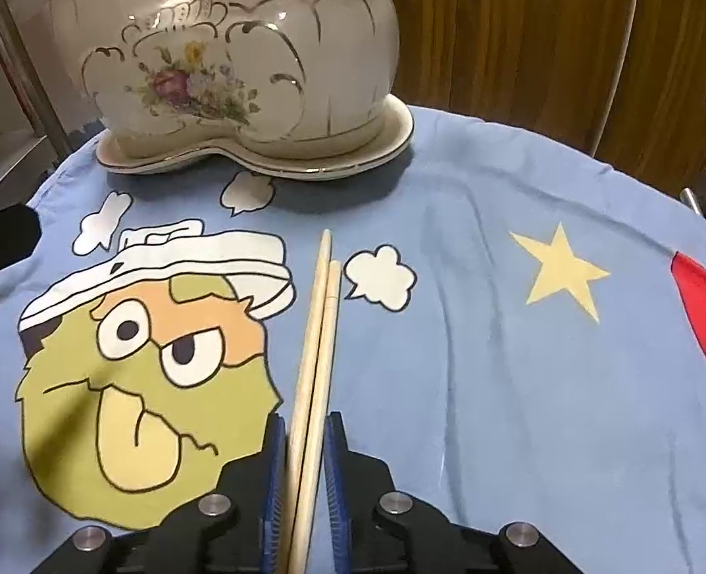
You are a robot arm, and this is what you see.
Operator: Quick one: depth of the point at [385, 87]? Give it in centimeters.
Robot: 16.7
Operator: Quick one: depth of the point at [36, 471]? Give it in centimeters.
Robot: 10.8
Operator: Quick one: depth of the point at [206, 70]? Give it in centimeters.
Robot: 14.4
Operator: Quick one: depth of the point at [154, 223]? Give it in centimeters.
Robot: 18.7
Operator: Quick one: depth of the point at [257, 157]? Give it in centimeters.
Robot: 17.9
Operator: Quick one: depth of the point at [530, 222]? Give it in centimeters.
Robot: 17.8
